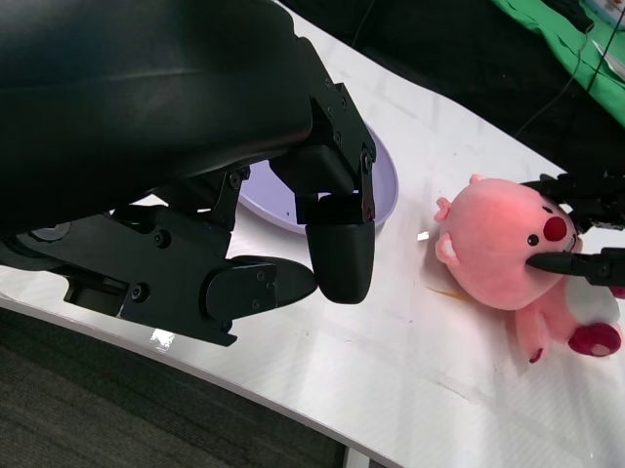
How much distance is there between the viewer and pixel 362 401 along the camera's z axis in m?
0.27

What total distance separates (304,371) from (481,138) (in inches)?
20.10

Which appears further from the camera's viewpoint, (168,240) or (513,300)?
(513,300)

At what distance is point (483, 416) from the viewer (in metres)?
0.31

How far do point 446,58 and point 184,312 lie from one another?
3.351 feet

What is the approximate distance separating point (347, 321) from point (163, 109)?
0.863 ft

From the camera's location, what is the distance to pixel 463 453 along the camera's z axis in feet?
0.93

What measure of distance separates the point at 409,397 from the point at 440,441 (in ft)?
0.12

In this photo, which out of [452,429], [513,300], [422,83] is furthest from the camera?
[422,83]

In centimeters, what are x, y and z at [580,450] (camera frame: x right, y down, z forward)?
(22.9, 18.9, 33.4)

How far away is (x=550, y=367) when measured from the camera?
37.8 centimetres

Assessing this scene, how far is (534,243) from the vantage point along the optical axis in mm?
315

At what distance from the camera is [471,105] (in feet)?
3.22

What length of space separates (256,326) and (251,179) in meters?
0.12

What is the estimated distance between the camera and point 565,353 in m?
0.40

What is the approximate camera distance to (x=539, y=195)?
339 millimetres

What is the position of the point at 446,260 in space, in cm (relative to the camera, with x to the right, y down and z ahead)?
(11.8, 2.5, 35.4)

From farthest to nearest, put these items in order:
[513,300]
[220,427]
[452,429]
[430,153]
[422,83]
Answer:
[422,83], [220,427], [430,153], [513,300], [452,429]

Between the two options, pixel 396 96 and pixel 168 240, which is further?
pixel 396 96

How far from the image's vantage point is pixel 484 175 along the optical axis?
1.817 ft

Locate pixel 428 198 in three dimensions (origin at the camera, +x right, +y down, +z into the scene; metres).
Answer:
(0.130, -0.042, 0.455)

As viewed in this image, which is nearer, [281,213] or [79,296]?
[79,296]

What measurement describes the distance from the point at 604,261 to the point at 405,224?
175 mm
